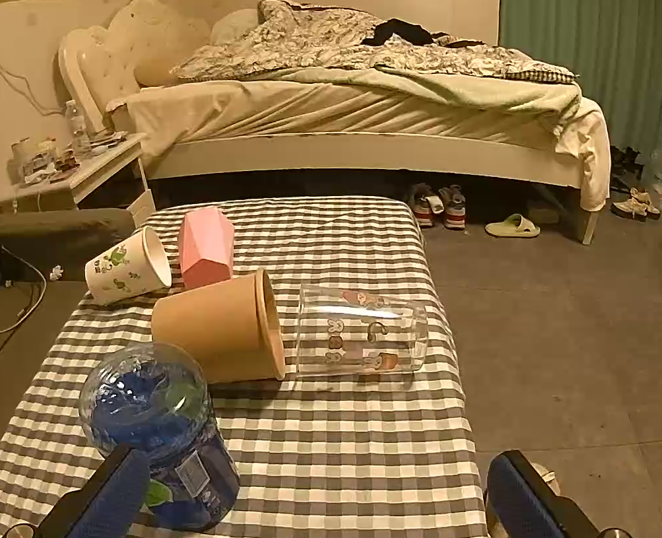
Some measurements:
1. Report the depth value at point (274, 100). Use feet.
4.4
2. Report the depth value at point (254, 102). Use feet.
4.5
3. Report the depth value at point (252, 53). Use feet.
4.8
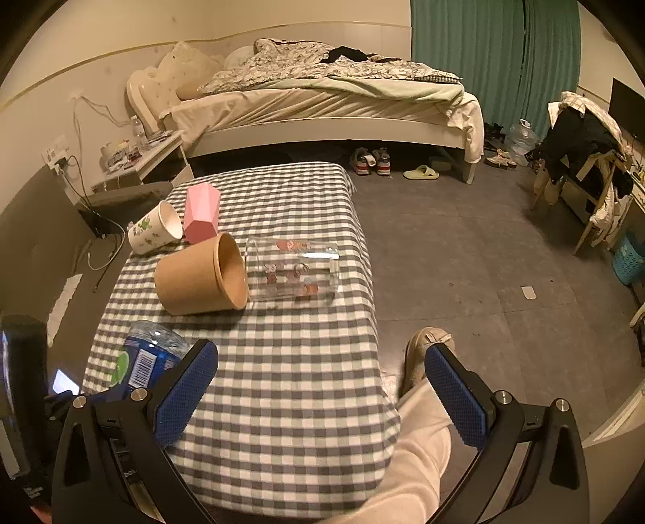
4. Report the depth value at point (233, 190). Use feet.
1.5
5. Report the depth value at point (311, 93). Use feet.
3.5
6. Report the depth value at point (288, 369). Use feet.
0.7
